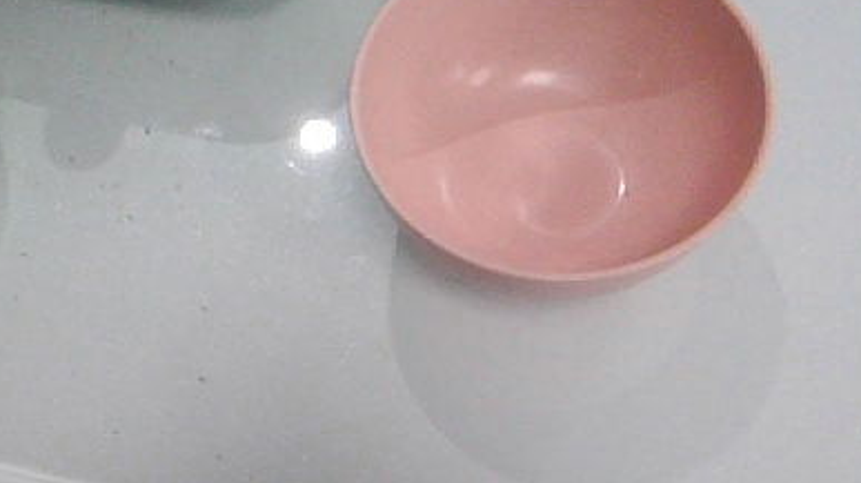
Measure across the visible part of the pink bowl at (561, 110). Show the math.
Real size ≈ 13.6 cm
Opposite edges: (352, 104), (768, 104)
Apparent size = 768 - 352 = 416 px
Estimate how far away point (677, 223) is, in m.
0.373
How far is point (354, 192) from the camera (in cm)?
41.2
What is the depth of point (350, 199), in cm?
41.1
